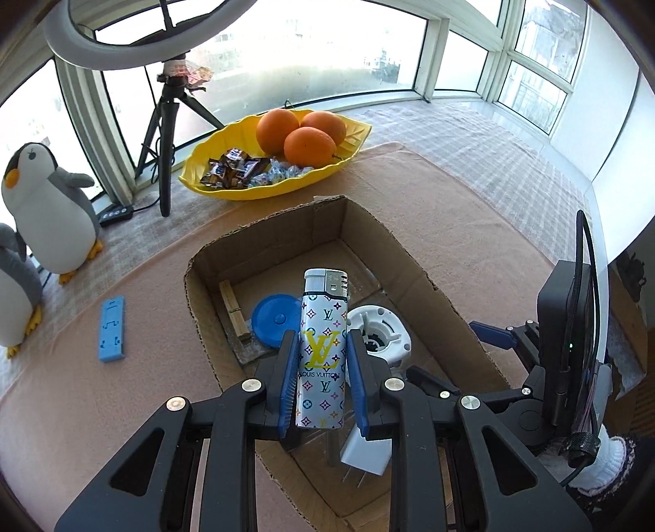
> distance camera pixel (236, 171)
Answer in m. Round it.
About 0.31 metres
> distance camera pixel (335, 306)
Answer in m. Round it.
About 0.12 metres
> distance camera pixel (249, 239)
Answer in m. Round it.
About 0.22 metres
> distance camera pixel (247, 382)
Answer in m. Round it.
About 0.08 metres
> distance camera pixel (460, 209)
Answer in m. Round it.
About 0.34 metres
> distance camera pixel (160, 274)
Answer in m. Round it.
About 0.25 metres
